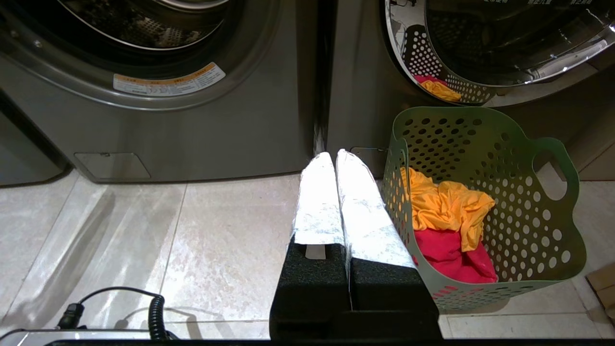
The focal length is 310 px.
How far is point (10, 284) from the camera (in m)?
0.74
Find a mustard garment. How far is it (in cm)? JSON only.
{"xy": [451, 207], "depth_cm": 69.2}
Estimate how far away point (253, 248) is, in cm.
80.4
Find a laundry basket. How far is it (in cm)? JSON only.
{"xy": [464, 144], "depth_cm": 74.9}
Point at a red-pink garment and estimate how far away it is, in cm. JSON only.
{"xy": [466, 267], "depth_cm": 69.6}
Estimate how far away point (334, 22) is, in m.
0.58
